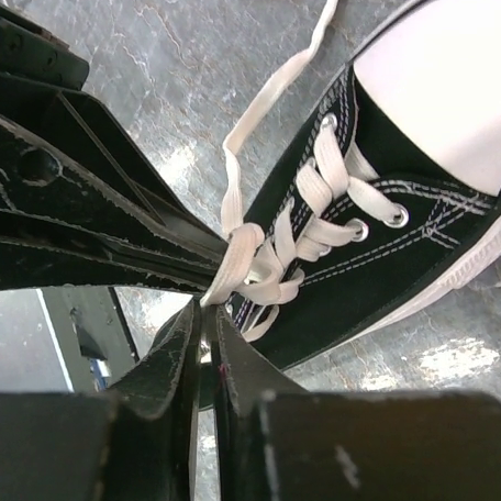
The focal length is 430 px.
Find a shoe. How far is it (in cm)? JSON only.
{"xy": [426, 159], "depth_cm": 13.9}
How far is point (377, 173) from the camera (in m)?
0.15
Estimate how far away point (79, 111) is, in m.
0.14
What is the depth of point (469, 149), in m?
0.13
